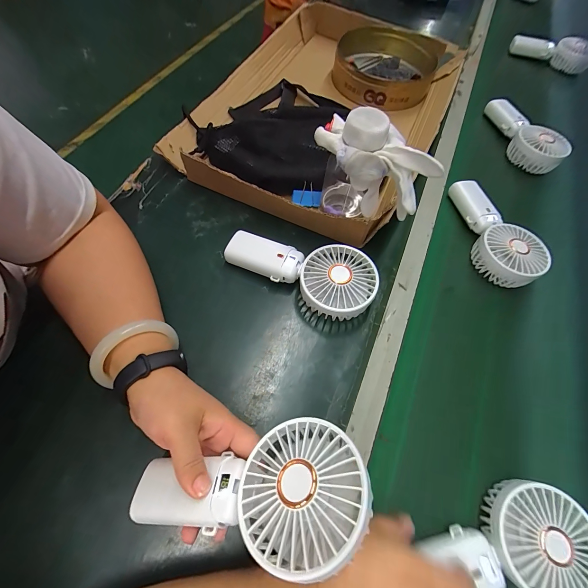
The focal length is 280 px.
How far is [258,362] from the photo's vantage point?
315mm

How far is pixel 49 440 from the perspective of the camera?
275mm

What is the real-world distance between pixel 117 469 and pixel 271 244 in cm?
28.3

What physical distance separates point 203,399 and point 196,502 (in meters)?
0.07

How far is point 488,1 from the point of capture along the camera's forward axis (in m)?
0.93

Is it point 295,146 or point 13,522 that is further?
point 295,146

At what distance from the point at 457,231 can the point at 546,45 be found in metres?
0.64

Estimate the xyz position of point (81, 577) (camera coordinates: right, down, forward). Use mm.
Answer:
(-171, 229, 229)

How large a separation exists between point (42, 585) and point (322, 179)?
1.585 ft

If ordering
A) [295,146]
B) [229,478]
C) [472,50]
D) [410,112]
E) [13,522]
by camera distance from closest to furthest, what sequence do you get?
[229,478]
[13,522]
[295,146]
[410,112]
[472,50]

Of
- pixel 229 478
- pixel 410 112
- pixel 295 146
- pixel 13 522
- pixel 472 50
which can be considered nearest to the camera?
pixel 229 478

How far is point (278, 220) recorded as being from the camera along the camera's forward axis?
1.332 feet

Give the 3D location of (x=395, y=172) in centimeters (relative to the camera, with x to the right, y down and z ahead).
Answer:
(10.3, -12.3, 28.7)

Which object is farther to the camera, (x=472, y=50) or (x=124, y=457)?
(x=472, y=50)

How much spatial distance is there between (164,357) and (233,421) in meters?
0.08

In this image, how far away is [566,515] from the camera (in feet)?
0.82

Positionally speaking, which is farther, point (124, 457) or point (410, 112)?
point (410, 112)

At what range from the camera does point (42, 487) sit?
25.8 centimetres

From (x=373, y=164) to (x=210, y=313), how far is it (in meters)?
0.23

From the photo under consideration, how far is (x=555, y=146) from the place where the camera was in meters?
0.48

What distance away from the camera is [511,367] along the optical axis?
42.5 centimetres

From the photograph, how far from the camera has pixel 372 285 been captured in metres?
0.32

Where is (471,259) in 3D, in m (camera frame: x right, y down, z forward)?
(0.259, -0.051, 0.413)
